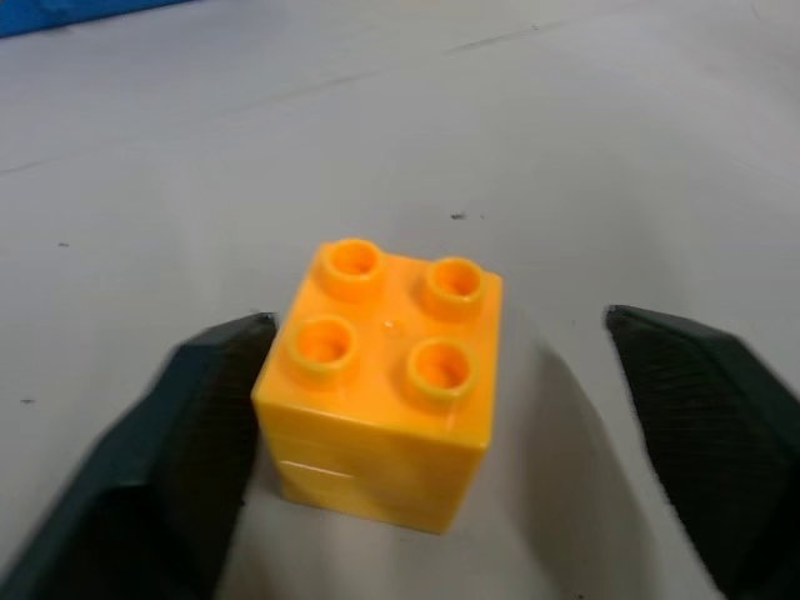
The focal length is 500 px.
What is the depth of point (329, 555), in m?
0.089
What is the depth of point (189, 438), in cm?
6.6
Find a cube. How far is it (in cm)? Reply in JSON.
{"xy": [381, 389], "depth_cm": 7.2}
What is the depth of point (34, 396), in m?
0.105
